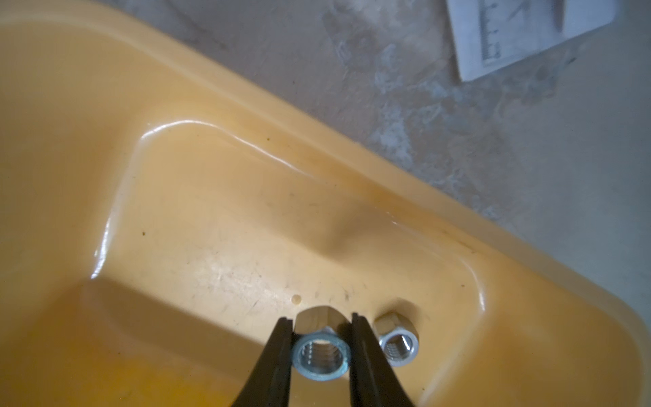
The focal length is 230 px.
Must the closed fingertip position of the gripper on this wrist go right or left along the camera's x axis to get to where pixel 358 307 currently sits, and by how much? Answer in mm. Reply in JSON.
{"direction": "right", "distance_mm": 22}

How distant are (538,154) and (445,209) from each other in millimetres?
116

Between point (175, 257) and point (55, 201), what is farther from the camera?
point (175, 257)

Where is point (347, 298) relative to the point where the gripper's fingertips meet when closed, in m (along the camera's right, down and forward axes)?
(0.015, 0.004, 0.043)

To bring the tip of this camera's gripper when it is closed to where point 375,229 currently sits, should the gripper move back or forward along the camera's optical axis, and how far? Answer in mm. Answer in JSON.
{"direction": "forward", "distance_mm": 35}

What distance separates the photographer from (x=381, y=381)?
63 mm

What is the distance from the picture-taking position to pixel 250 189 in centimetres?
12.3

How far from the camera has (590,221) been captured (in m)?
0.14

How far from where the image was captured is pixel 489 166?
5.10 inches

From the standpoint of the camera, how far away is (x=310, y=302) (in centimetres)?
13.8

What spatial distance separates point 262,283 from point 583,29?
209mm

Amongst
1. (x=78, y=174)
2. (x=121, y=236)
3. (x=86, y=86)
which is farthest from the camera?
(x=121, y=236)

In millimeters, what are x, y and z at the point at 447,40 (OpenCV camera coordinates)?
(64, -76, 117)

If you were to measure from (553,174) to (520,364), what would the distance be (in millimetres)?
100

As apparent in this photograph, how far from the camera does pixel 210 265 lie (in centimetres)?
13.1

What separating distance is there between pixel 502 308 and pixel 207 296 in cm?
17.3

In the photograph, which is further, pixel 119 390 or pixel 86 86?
pixel 119 390

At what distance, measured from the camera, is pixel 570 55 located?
0.395ft

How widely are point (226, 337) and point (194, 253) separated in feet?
0.17

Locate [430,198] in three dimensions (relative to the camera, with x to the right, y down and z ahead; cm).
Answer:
(2.9, -0.1, 6.1)

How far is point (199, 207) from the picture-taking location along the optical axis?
0.407ft

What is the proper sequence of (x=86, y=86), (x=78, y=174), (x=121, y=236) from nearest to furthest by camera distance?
1. (x=86, y=86)
2. (x=78, y=174)
3. (x=121, y=236)

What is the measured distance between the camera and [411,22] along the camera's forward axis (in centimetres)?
11.4

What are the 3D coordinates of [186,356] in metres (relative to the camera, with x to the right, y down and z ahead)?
(-0.083, 0.089, 0.140)

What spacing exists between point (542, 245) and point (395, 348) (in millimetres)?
109

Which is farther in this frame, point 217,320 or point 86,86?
point 217,320

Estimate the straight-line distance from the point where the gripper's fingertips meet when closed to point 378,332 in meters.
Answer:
0.06
